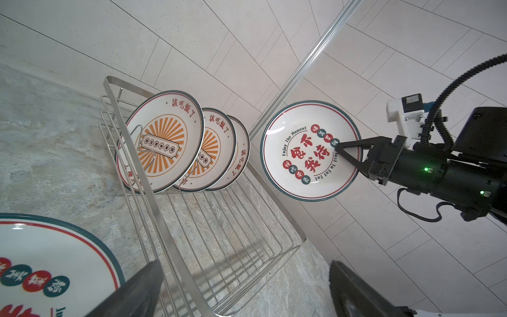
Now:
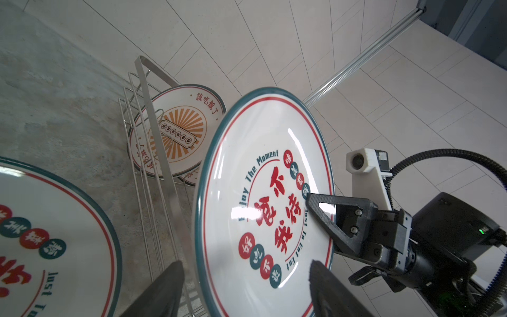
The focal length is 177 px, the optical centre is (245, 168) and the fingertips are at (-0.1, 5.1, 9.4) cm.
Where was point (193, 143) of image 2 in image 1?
[176, 151]
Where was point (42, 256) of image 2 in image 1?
[48, 296]
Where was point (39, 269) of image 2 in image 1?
[46, 308]
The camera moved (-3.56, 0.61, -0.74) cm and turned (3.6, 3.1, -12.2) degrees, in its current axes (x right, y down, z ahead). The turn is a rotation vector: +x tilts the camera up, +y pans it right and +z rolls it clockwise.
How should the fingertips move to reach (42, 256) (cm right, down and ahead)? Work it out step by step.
Same point in image 1: (48, 296)
Lens distortion: small
Without the rotation = (48, 296) rotated by (-3.6, -3.1, 12.2) degrees = (-12, 272)
Parallax in x = -12 - 42 = -54 px
Pixels from centre = -12 - 245 = -257 px
Depth = (focal length · move right - pixels from centre · move ahead) / parallax = (177 · (-3.56) - (-257) · (-0.74)) / (-54) = (-630.12 - 190.18) / (-54) = -820.3 / (-54) = 15.2 cm
Right of the camera ≈ -17.5 cm
Down from the camera ≈ 7.1 cm
From the fingertips = (right, down, depth) - fingertips = (-17.5, 7.1, 15.2) - (-0.1, 5.1, 9.4) = (-17.4, 2.0, 5.8) cm
If I closed now, would that point be between the fingertips? no
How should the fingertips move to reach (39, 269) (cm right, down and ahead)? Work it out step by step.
Same point in image 1: (46, 308)
Lens distortion: small
Without the rotation = (46, 308) rotated by (-3.6, -3.1, 12.2) degrees = (-18, 285)
Parallax in x = -18 - 39 = -57 px
Pixels from centre = -18 - 245 = -263 px
Depth = (focal length · move right - pixels from centre · move ahead) / parallax = (177 · (-3.56) - (-263) · (-0.74)) / (-57) = (-630.12 - 194.62) / (-57) = -824.74 / (-57) = 14.5 cm
Right of the camera ≈ -17.0 cm
Down from the camera ≈ 7.7 cm
From the fingertips = (right, down, depth) - fingertips = (-17.0, 7.7, 14.5) - (-0.1, 5.1, 9.4) = (-16.9, 2.6, 5.1) cm
If I closed now, would that point be between the fingertips? no
